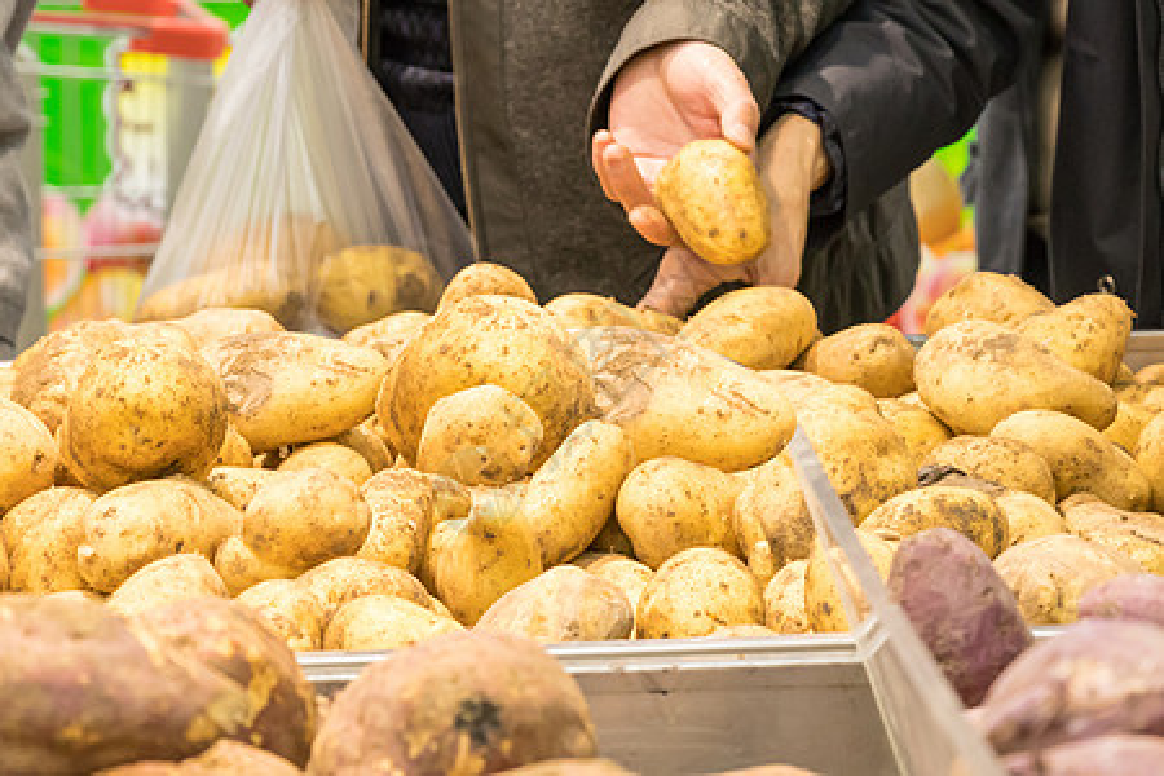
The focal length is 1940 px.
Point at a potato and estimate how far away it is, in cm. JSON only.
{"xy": [686, 399], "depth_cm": 132.4}
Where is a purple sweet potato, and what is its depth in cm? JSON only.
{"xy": [958, 609], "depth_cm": 89.6}
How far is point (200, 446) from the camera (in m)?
1.255
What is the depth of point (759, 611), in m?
1.148
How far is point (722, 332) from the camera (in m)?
1.534
